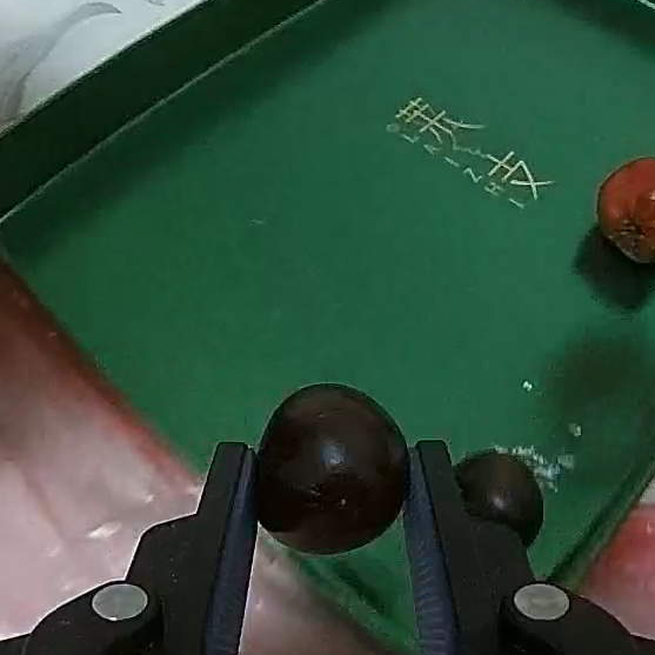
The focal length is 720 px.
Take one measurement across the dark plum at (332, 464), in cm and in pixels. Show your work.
Real size: about 2.9 cm
Endpoints: (332, 383), (332, 555)
Size in pixels = 555 - 383 = 172 px
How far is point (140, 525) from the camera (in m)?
0.178
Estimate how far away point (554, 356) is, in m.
0.206
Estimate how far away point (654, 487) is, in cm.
17.9
